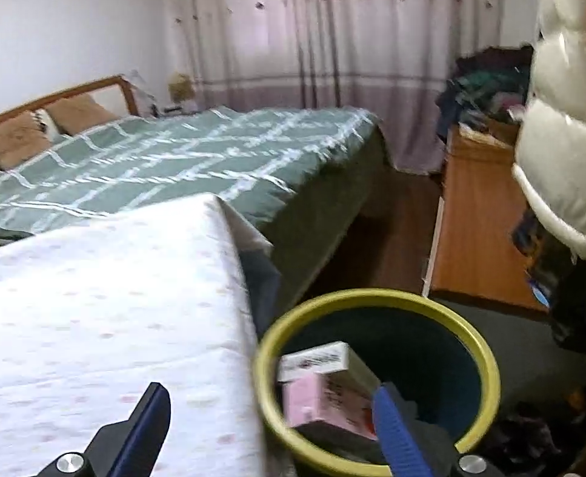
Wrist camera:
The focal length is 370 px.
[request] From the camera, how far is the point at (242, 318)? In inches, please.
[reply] It's roughly 13.3 inches from the lens.
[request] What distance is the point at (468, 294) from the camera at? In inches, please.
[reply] 23.6 inches, roughly.
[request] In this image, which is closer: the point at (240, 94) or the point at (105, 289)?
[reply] The point at (105, 289) is nearer.
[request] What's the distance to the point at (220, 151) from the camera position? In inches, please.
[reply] Its depth is about 60.0 inches.
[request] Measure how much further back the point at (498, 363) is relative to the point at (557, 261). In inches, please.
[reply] 3.1 inches more distance.
